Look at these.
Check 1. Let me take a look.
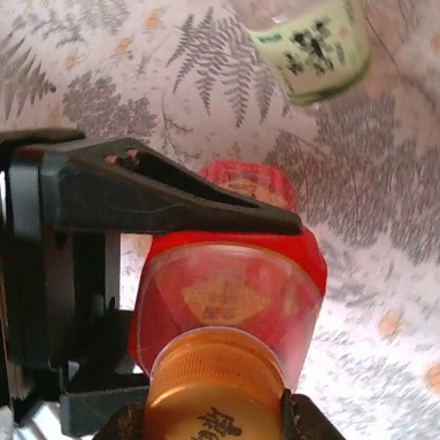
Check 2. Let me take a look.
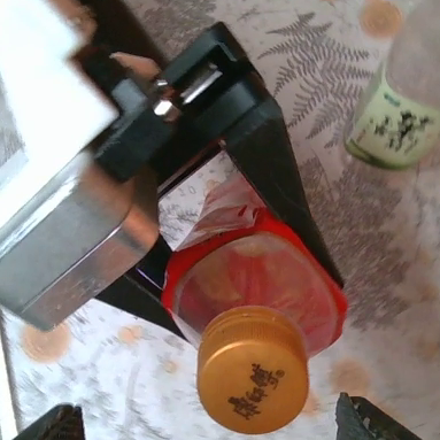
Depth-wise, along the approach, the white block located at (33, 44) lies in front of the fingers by 0.023 m.
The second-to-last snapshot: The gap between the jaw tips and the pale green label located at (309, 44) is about 0.213 m.
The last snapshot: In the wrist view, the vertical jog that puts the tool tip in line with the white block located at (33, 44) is 0.072 m up.
